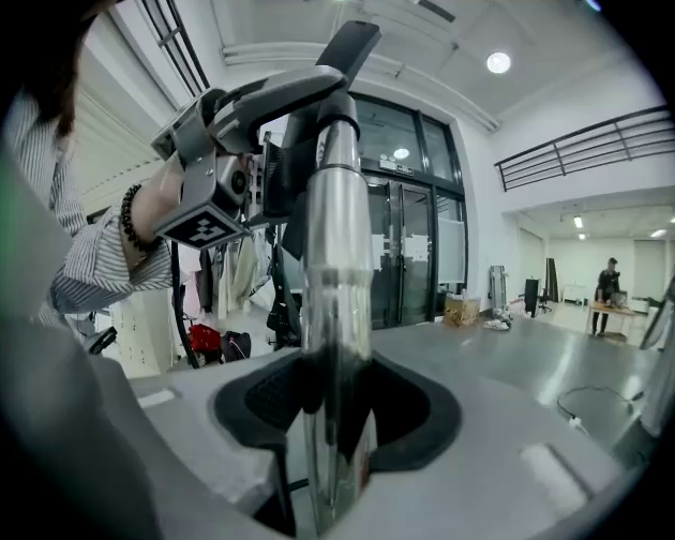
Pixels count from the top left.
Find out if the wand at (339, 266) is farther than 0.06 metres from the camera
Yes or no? Yes.
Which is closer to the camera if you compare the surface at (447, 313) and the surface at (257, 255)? surface at (257, 255)
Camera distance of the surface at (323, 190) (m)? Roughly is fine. 0.1
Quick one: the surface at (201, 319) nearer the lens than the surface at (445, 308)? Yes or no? Yes.
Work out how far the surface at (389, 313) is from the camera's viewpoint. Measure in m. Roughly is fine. 2.6
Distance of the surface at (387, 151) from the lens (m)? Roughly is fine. 2.6
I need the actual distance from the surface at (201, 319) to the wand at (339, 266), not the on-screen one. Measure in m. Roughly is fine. 2.2
